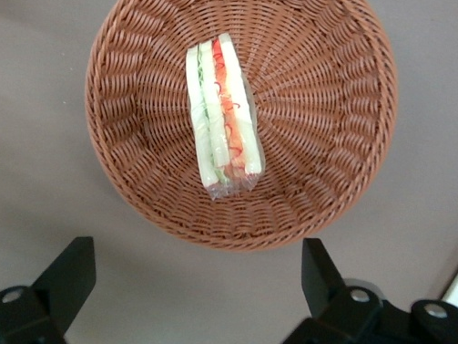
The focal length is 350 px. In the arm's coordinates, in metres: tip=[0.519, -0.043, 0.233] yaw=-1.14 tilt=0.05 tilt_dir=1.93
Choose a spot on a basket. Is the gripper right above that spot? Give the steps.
Basket: pixel (326, 44)
Where the gripper would land: (217, 175)
Offset right in the image: about 0.105 m
Offset up in the image: about 0.105 m
Image right, in the arm's axes = (cos(yaw), sin(yaw)) = (cos(-1.14), sin(-1.14)) = (0.418, -0.909)
Image up, in the arm's axes = (-sin(yaw), cos(yaw)) = (0.909, 0.418)
Move = offset right * image right + offset up * image up = 0.105 * (0.418, -0.909) + 0.105 * (0.909, 0.418) = (0.139, -0.052) m
Target = tip + move = (0.519, -0.043) + (0.139, -0.052) = (0.658, -0.095) m
Length of the move = sqrt(0.139^2 + (-0.052)^2) = 0.148 m
Lined up (within 0.02 m)? 0.148 >= 0.02, so no
